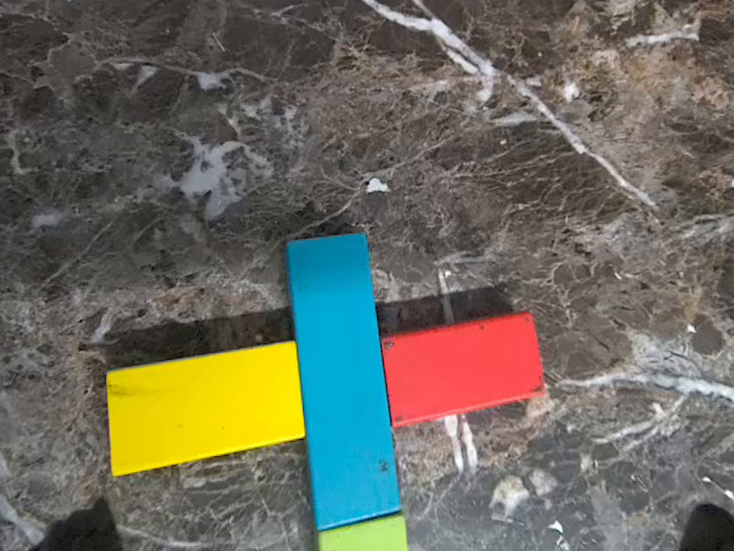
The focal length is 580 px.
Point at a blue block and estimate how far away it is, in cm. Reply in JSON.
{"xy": [329, 272], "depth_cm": 20.3}
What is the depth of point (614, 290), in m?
0.246
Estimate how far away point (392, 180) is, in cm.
23.1
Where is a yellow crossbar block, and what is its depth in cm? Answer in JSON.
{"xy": [216, 404], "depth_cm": 18.6}
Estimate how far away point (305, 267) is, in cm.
20.1
